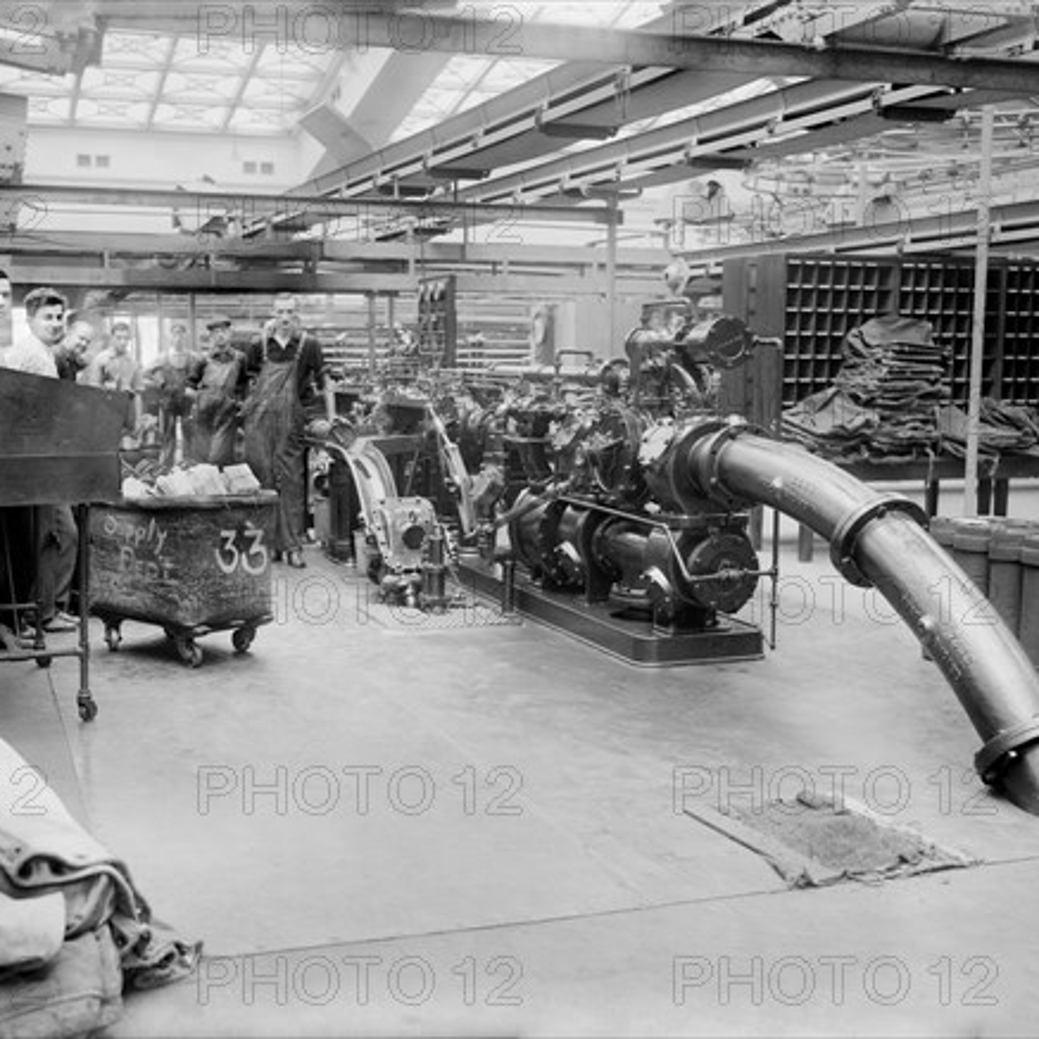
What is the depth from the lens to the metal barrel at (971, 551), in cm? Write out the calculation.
Edge pixels: (985, 516), (979, 590)
Real size across the line of sight ≈ 35.8 cm
Apparent size = sqrt((985 - 979)^2 + (590 - 516)^2) = 74 px
Focal length ≈ 1360 px
Depth = focal length * real size / apparent size = 1360 * 35.8 / 74 = 657.9 cm
